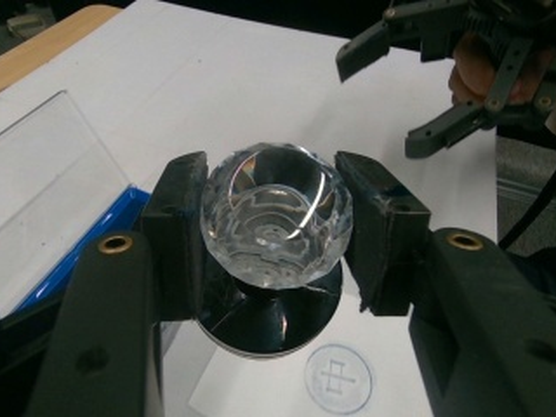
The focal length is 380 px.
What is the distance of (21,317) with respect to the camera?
6.6cm

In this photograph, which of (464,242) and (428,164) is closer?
(464,242)

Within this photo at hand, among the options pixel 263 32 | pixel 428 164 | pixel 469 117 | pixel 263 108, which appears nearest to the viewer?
pixel 469 117

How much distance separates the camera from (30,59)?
45.1cm

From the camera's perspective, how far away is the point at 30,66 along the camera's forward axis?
0.44 meters

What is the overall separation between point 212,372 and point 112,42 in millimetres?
428

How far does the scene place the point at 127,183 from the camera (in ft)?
0.96

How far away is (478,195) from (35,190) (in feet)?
1.11

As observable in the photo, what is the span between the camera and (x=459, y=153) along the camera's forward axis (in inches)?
14.42

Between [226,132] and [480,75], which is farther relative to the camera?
[226,132]

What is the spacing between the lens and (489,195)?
33.3 cm

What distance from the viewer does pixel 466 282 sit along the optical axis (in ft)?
0.22

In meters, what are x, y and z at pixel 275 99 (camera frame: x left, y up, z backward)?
(0.004, 0.116, -0.403)

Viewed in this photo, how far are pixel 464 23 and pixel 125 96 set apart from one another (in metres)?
0.32

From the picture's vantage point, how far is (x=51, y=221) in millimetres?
248

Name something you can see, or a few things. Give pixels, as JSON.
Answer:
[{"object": "clear faceted knob", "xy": [277, 216]}]

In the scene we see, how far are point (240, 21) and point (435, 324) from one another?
0.53 m

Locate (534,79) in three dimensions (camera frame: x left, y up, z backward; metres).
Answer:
(-0.140, 0.071, -0.215)
